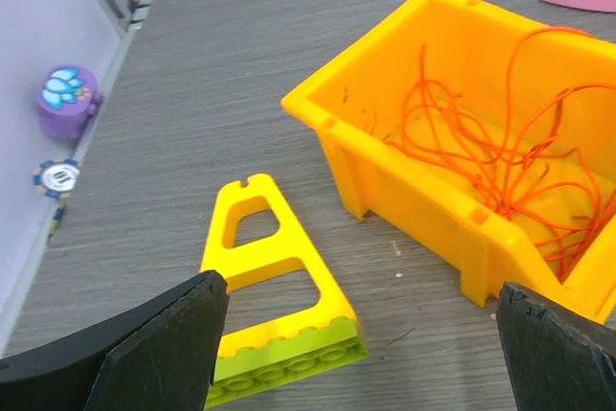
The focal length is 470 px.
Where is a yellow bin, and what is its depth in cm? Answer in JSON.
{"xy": [346, 100], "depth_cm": 25.9}
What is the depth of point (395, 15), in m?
0.260
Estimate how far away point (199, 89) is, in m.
0.385
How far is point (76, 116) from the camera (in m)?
0.404
